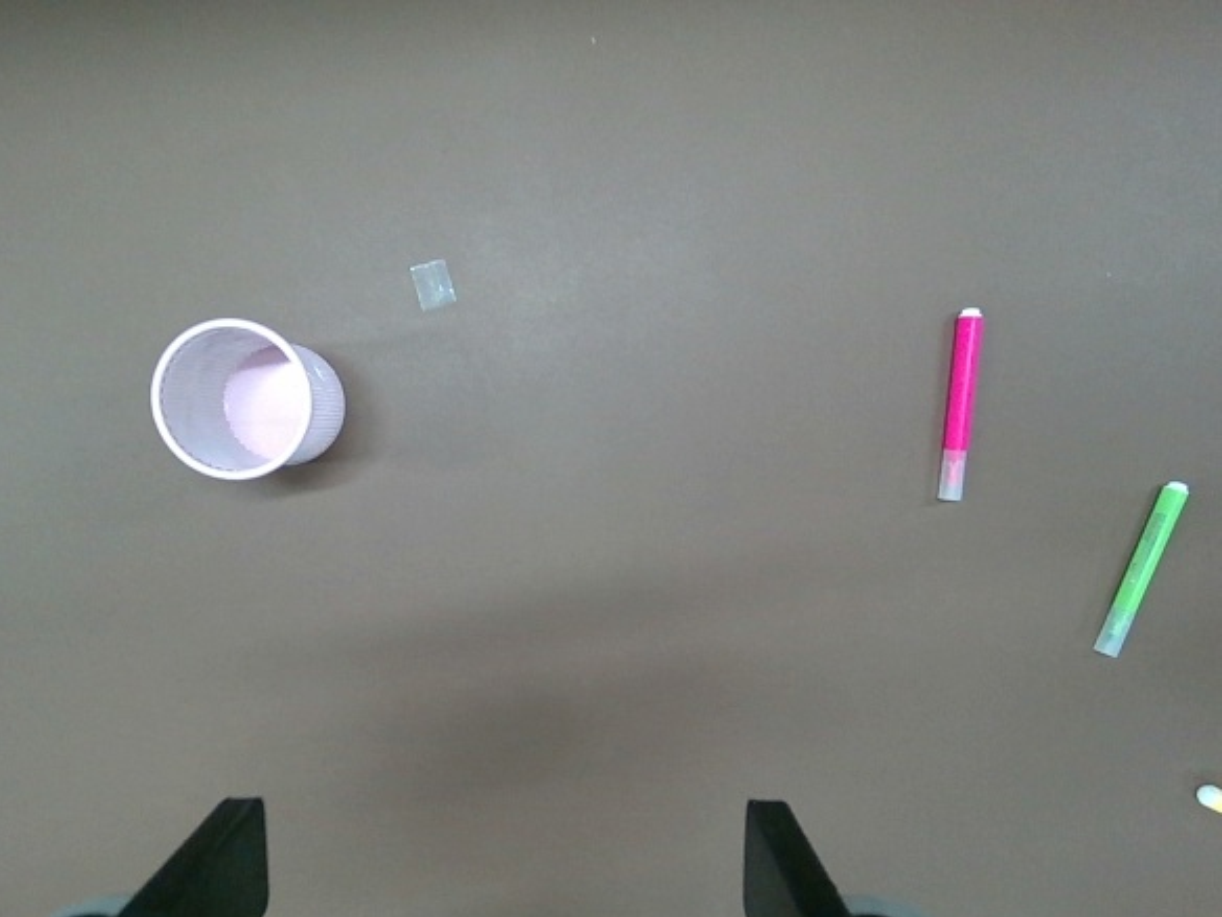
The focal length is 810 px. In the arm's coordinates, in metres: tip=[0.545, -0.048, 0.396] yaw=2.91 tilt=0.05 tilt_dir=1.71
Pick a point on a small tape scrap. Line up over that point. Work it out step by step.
Small tape scrap: at (432, 285)
Spot straight below the gripper: (534, 525)
Offset right in the picture ~ -0.064 m
Offset up in the picture ~ 0.163 m
Picture right, in the arm's axes = (cos(yaw), sin(yaw)) = (cos(2.91), sin(2.91)) = (-0.973, 0.230)
Picture up, in the arm's axes = (-sin(yaw), cos(yaw)) = (-0.230, -0.973)
Move = offset right * picture right + offset up * picture up = -0.064 * (-0.973, 0.230) + 0.163 * (-0.230, -0.973) = (0.025, -0.173) m
Target = tip + move = (0.545, -0.048) + (0.025, -0.173) = (0.570, -0.221) m
Distance to move = sqrt(0.025**2 + (-0.173)**2) = 0.175 m
Lined up to begin with (within 0.02 m)? 0.175 >= 0.02, so no
